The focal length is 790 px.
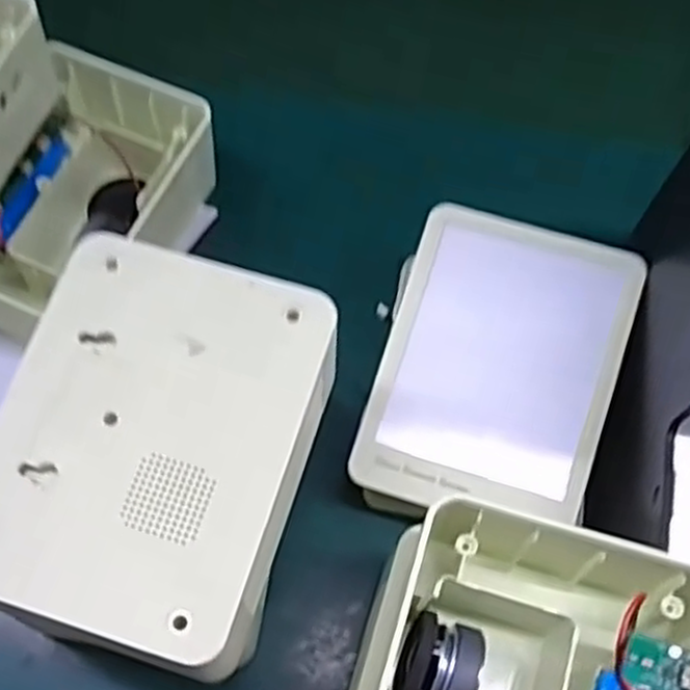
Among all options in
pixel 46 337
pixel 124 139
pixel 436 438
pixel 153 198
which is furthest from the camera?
pixel 124 139

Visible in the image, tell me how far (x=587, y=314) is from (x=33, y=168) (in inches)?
11.06

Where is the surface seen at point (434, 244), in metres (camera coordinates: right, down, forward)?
(0.040, -0.044, 0.380)

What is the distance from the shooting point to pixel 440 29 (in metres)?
0.529

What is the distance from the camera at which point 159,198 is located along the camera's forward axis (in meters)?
0.394

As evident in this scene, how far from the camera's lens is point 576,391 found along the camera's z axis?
362 millimetres

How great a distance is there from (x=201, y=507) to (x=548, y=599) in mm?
139

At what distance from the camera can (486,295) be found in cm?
37.5

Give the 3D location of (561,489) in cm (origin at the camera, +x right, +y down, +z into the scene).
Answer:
(9.2, 6.4, 34.6)

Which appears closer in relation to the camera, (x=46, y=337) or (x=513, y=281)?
(x=46, y=337)

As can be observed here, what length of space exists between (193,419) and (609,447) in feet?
0.619

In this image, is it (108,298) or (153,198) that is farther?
(153,198)

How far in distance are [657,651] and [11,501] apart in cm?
22.4

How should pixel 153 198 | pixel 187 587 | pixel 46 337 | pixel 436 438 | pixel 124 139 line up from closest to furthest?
pixel 187 587, pixel 46 337, pixel 436 438, pixel 153 198, pixel 124 139

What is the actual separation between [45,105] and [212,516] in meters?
0.255

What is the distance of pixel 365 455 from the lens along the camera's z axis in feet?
1.144

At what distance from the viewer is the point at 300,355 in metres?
0.280

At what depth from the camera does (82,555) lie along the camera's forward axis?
0.245 meters

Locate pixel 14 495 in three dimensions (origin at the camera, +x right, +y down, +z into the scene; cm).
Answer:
(-11.1, 5.0, 25.1)

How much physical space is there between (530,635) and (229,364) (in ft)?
0.484

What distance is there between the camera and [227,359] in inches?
10.94

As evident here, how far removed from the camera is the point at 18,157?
0.394m

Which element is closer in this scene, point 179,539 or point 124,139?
point 179,539
